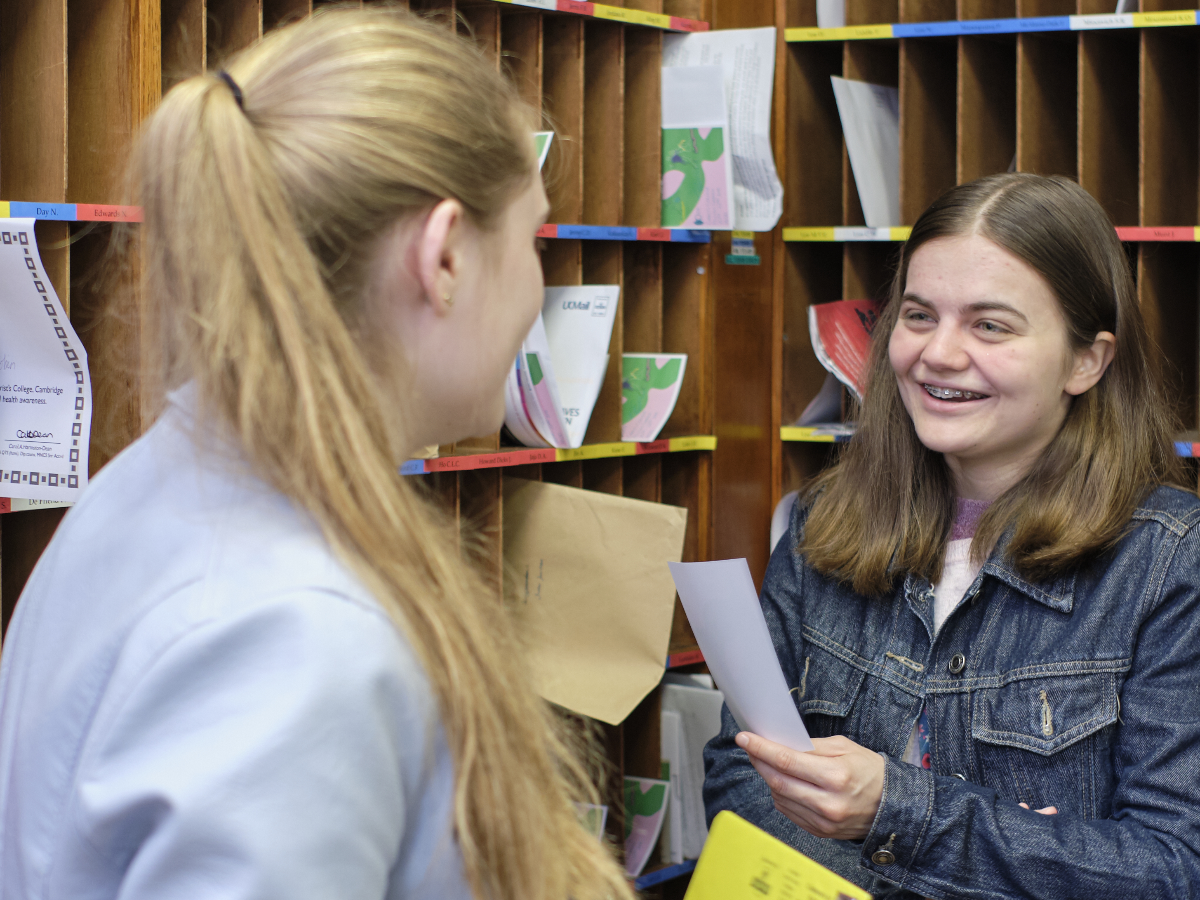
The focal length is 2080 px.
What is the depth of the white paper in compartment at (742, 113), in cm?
288.3
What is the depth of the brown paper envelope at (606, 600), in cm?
261.9
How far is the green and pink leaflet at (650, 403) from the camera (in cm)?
288.9
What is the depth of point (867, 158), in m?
3.043
